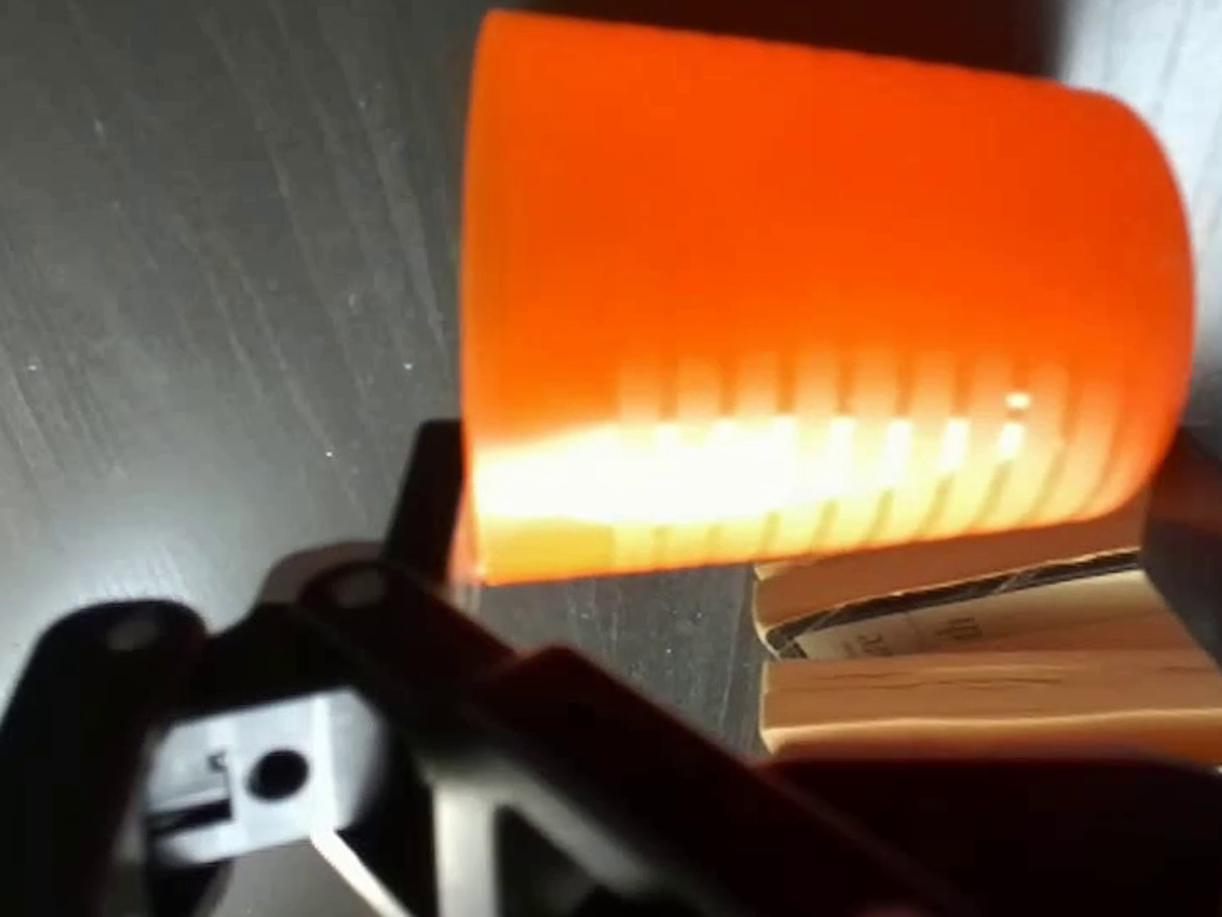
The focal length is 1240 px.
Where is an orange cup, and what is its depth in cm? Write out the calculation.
Location: (827, 258)
Edge pixels: (463, 297), (1192, 297)
Size in pixels = 1192 - 463 = 729 px
Actual size ≈ 8.4 cm
Depth = focal length * actual size / size in pixels = 1240 * 8.4 / 729 = 14.3 cm
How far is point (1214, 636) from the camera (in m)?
0.144
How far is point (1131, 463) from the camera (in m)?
0.147
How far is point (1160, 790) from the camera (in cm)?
9.3
